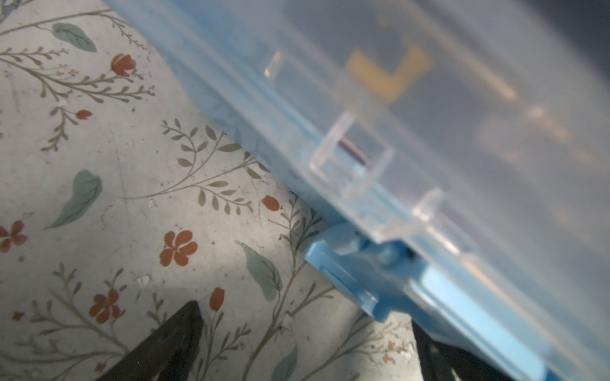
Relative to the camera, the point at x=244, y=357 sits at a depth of 10.0cm.
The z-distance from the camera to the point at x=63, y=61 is 10.7cm.
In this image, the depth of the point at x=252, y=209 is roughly 11.1cm.
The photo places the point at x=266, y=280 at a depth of 10.6cm.
